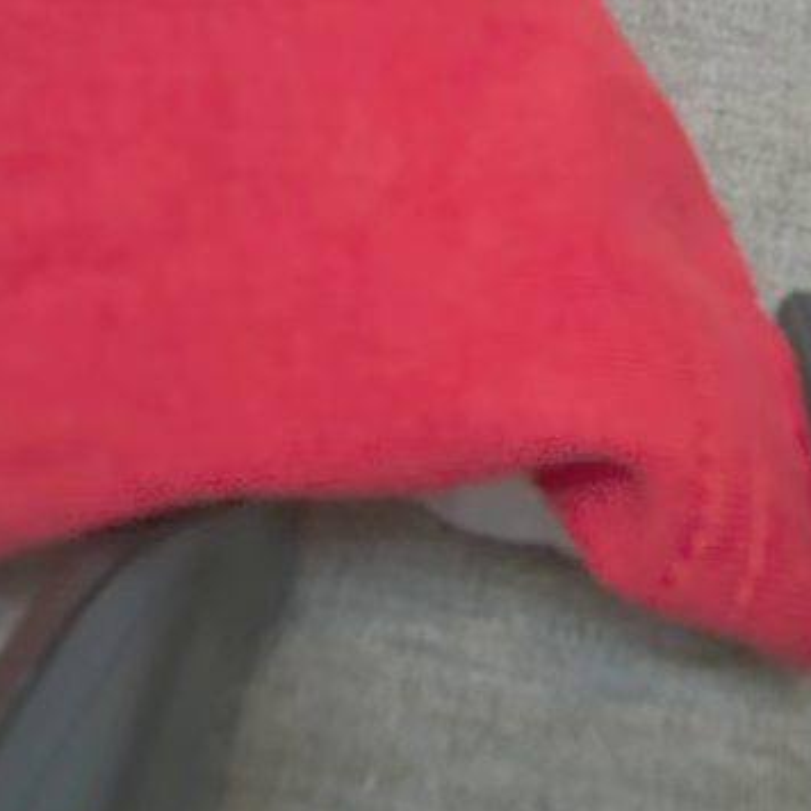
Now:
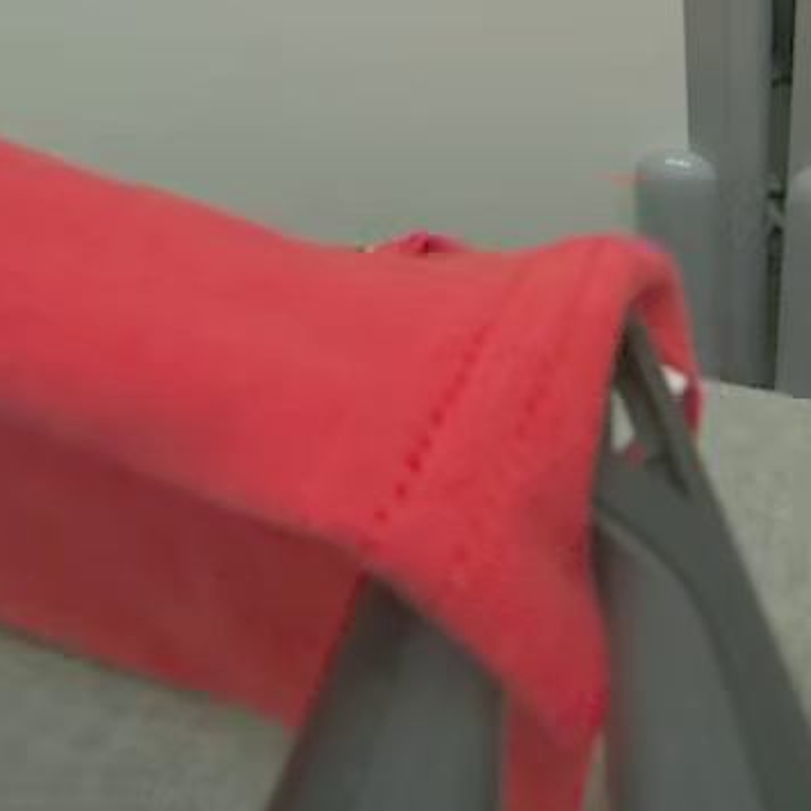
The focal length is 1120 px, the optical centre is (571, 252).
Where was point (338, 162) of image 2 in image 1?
out of view
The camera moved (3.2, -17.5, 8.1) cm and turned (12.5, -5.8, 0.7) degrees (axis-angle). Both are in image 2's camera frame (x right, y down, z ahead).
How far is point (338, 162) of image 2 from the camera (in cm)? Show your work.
In image 1: out of view, so can't triangulate
Estimated depth ≈ 58.9 cm
